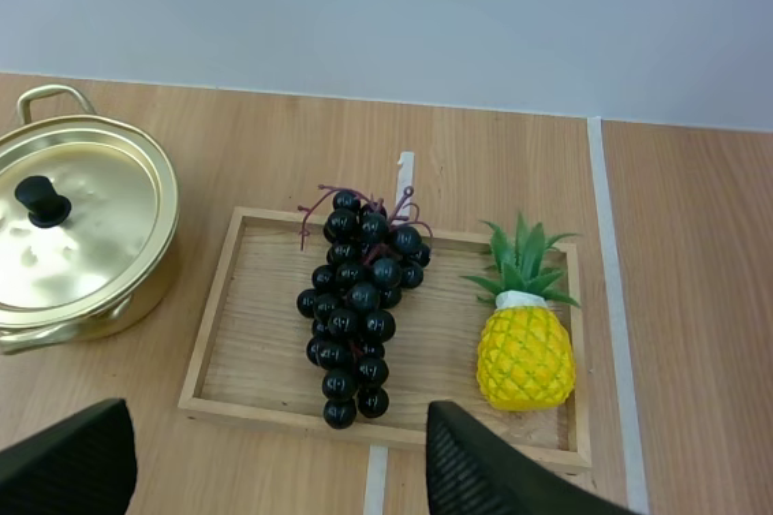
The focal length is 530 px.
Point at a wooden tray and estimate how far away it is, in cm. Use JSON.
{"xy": [251, 379], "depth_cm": 36.5}
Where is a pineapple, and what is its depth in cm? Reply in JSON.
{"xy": [525, 372], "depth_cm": 30.6}
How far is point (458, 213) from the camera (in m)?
0.432
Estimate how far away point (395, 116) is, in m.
0.482
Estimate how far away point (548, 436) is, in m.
0.342
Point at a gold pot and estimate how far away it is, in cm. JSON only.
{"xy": [49, 234], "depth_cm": 34.3}
